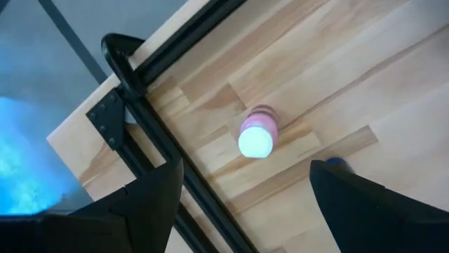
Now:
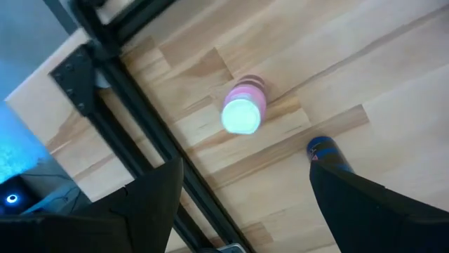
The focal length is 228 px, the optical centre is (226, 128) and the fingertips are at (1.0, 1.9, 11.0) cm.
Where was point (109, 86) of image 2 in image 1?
[136, 122]
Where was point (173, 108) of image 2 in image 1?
[193, 139]
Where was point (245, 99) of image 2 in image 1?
[258, 126]
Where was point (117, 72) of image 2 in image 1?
[143, 109]
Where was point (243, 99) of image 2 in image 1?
[256, 126]
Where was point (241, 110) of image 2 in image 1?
[255, 136]
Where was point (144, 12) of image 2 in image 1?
[166, 58]
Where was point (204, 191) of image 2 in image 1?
[224, 216]
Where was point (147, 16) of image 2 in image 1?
[169, 61]
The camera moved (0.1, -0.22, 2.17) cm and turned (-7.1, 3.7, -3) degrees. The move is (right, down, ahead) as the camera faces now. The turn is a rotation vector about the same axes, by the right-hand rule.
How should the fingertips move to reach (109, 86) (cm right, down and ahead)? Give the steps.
Same point in image 1: (136, 122)
Lens distortion: small
Corrected for the turn = (136, 122) rotated by (7.1, -3.7, 3) degrees = (118, 88)
Parallax in x = 118 − 109 = 9 px, too small to triangulate
Estimated depth ≈ 25.3 cm
Right of the camera = (x − centre x) × depth ÷ focal length = (109 − 226) × 25.3 ÷ 228 = -13.0 cm
Down from the camera = (y − centre y) × depth ÷ focal length = (86 − 128) × 25.3 ÷ 228 = -4.7 cm
Offset = (right, down, depth) − fingertips = (-13.0, -4.7, 25.3) − (1.0, 1.9, 11.0) = (-14.0, -6.6, 14.3) cm
Between the fingers? no
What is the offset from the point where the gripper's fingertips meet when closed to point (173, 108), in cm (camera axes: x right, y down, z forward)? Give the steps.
Same point in image 1: (193, 139)
Lens distortion: small
Corrected for the turn = (193, 139) rotated by (7.1, -3.7, 3) degrees = (178, 109)
Parallax in x = 178 − 173 = 5 px, too small to triangulate
Estimated depth ≈ 27.0 cm
Right of the camera = (x − centre x) × depth ÷ focal length = (173 − 226) × 27.0 ÷ 228 = -6.3 cm
Down from the camera = (y − centre y) × depth ÷ focal length = (108 − 128) × 27.0 ÷ 228 = -2.4 cm
Offset = (right, down, depth) − fingertips = (-6.3, -2.4, 27.0) − (1.0, 1.9, 11.0) = (-7.3, -4.3, 16.0) cm
Between the fingers? no
